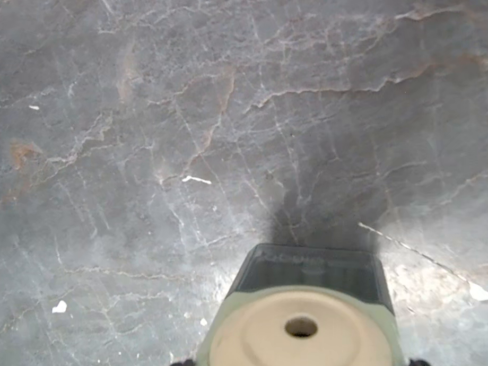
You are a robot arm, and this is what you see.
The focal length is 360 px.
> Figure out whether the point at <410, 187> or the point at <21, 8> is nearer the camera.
The point at <410, 187>.
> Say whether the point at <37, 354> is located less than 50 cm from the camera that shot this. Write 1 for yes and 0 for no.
1
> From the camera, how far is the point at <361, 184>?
Roughly 14.6 cm.
